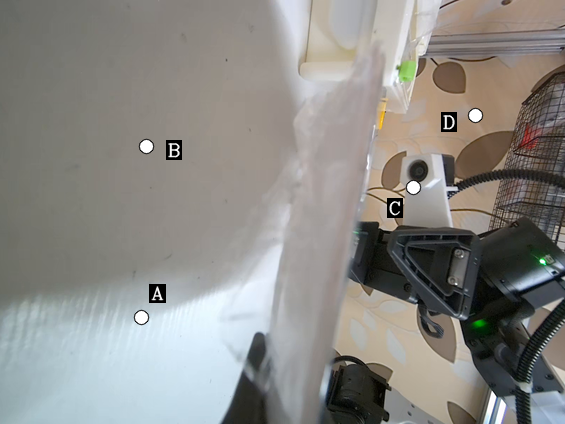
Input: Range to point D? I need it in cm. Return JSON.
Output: {"answer_cm": 62.3}
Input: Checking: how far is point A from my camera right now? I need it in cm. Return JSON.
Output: {"answer_cm": 11.5}
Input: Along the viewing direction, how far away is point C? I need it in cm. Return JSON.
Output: {"answer_cm": 26.4}
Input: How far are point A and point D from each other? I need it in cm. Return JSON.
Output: {"answer_cm": 81.5}
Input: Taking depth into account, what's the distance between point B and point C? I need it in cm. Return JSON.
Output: {"answer_cm": 26.1}
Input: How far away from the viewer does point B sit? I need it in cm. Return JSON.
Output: {"answer_cm": 9.7}
